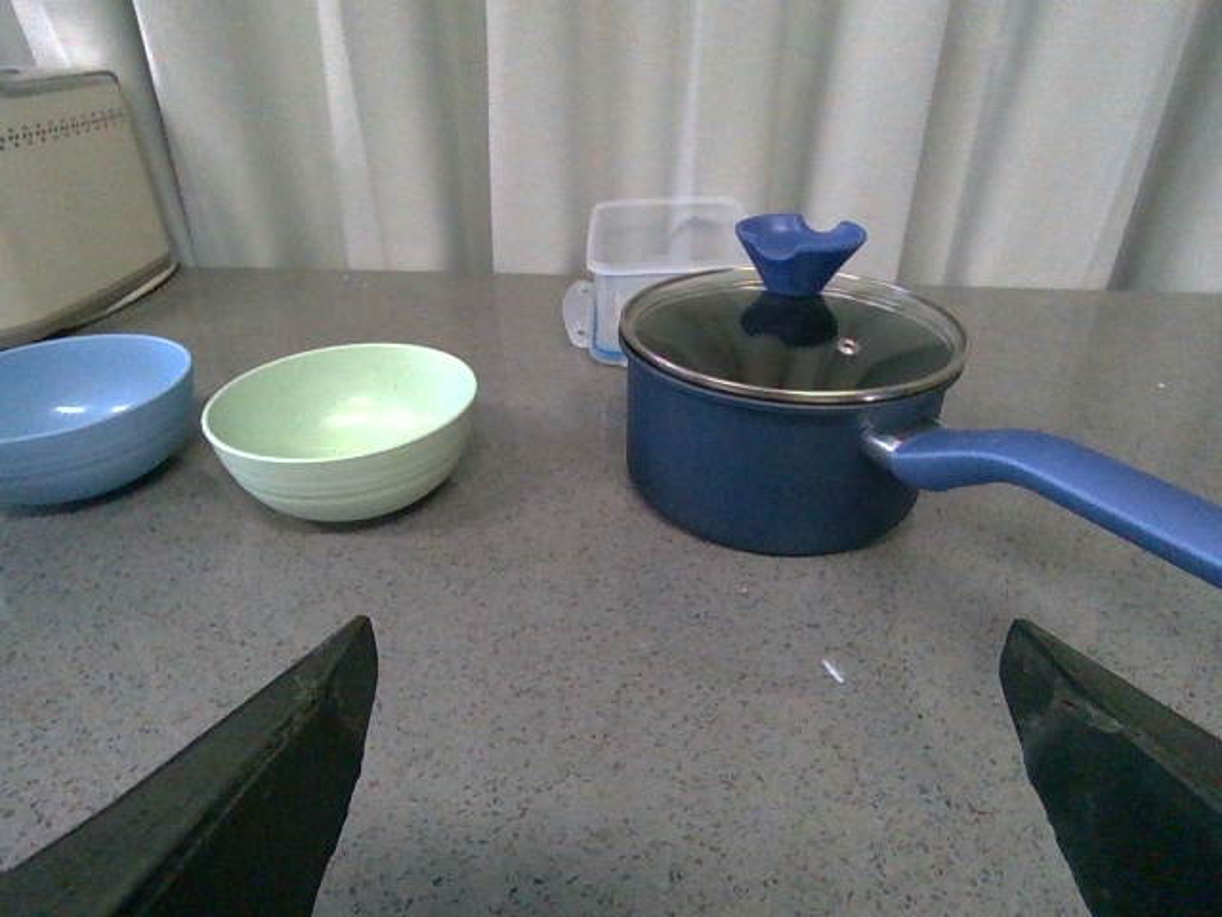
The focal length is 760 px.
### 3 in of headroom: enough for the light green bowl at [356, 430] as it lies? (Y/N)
Y

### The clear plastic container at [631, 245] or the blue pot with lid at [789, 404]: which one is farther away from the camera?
The clear plastic container

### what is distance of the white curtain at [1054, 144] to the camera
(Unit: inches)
26.0 in

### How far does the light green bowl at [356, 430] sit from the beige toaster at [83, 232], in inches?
14.8 in

